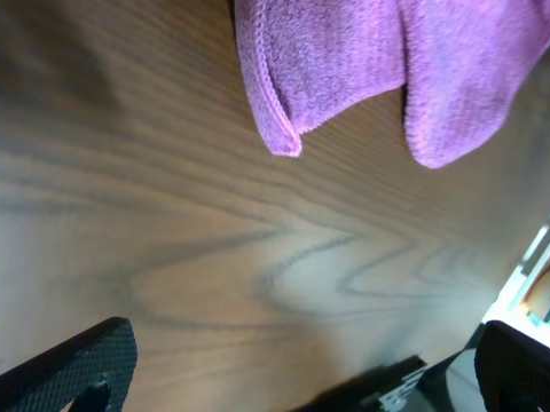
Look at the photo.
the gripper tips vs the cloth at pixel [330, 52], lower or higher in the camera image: lower
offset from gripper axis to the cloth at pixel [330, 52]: 1.4 centimeters right, then 6.0 centimeters up
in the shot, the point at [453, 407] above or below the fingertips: below
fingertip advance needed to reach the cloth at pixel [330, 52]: 12.4 centimeters
